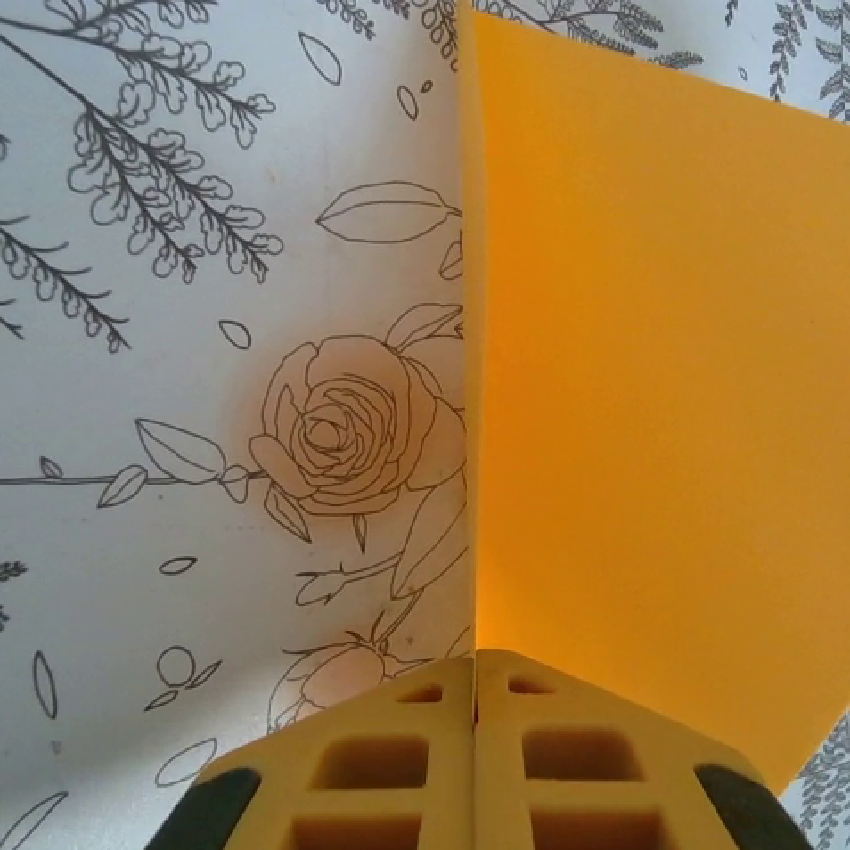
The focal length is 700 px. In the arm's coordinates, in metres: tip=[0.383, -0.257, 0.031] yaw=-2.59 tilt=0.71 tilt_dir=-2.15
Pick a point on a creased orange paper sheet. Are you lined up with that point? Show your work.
Creased orange paper sheet: at (756, 319)
Going straight down, the gripper lands at: (396, 636)
Offset right in the picture ~ 0.041 m
Offset up in the picture ~ 0.048 m
Picture right, in the arm's axes = (cos(yaw), sin(yaw)) = (cos(-2.59), sin(-2.59)) = (-0.852, -0.524)
Picture up, in the arm's axes = (-sin(yaw), cos(yaw)) = (0.524, -0.852)
Move = offset right * picture right + offset up * picture up = 0.041 * (-0.852, -0.524) + 0.048 * (0.524, -0.852) = (-0.010, -0.062) m
New position = tip + move = (0.383, -0.257) + (-0.010, -0.062) = (0.373, -0.319) m
Distance to move = sqrt((-0.010)**2 + (-0.062)**2) = 0.063 m
Lined up (within 0.02 m)? 0.063 >= 0.02, so no
